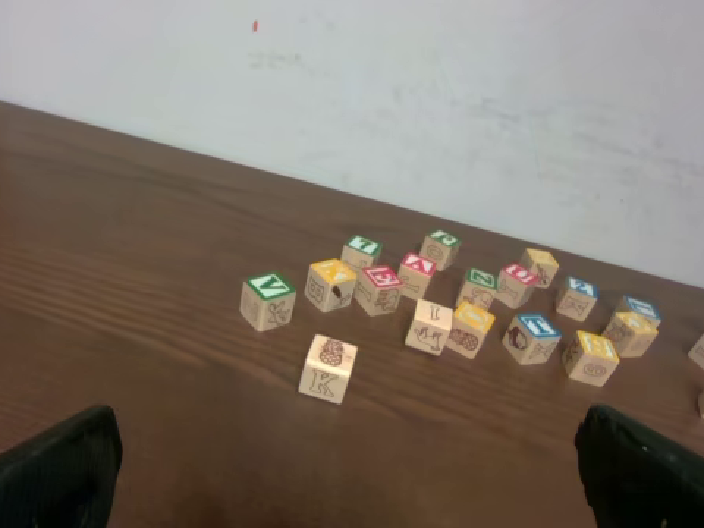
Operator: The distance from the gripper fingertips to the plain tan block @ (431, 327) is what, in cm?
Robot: 28.2
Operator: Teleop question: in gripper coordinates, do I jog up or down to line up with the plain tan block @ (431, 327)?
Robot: down
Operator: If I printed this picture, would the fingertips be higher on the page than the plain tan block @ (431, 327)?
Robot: no
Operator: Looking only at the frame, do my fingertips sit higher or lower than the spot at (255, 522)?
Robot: higher
